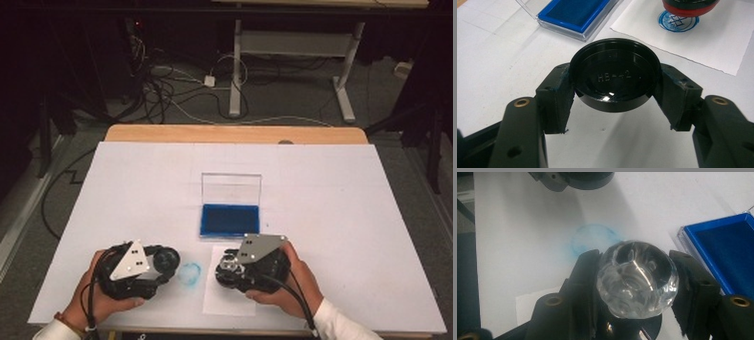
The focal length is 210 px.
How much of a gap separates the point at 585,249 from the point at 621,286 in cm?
12.4

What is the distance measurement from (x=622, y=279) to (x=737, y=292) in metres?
0.138

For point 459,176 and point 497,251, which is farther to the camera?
point 459,176

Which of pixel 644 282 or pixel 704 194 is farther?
pixel 704 194

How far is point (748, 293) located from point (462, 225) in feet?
3.835

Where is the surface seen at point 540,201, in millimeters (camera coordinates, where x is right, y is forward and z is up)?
(-70, 231, 59)

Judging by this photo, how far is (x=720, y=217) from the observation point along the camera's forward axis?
9.27 inches

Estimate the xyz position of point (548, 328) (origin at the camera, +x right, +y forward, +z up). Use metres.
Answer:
(-0.016, 0.060, -0.021)

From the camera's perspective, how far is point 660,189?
25.4 centimetres

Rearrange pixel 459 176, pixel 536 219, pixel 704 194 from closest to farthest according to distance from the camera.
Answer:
pixel 536 219 → pixel 704 194 → pixel 459 176

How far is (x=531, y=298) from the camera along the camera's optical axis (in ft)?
0.562

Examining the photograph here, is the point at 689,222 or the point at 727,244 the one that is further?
the point at 689,222

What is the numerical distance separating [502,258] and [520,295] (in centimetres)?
4.2

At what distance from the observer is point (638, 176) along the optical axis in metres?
0.265

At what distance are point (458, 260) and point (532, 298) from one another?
0.407 feet

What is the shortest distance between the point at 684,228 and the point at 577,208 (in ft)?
0.373

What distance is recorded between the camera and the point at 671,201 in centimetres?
24.4

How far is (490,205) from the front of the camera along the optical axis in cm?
22.3

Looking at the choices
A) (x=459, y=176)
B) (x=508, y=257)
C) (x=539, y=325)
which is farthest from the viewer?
(x=459, y=176)

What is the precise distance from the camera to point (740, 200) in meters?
0.254

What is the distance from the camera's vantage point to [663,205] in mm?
240

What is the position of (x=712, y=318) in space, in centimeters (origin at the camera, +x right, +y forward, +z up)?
(3.9, 7.3, -2.3)

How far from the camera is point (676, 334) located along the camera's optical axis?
0.160 meters
